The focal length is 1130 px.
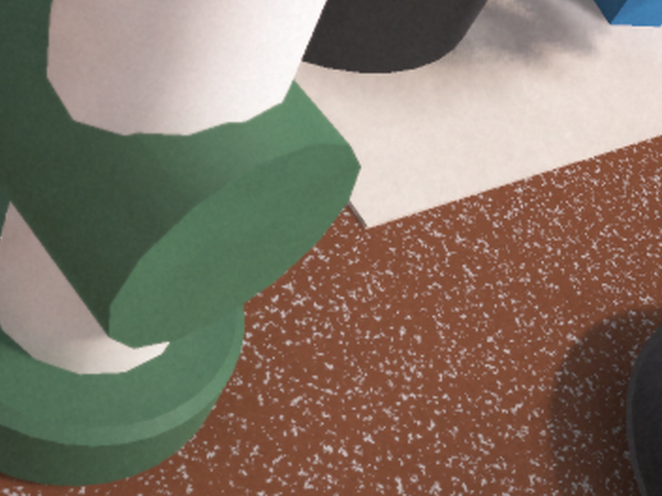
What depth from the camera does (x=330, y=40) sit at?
52.4 centimetres

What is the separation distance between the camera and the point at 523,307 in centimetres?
49.2

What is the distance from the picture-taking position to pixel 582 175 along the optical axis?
1.848ft

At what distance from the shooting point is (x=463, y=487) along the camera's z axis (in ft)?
1.393
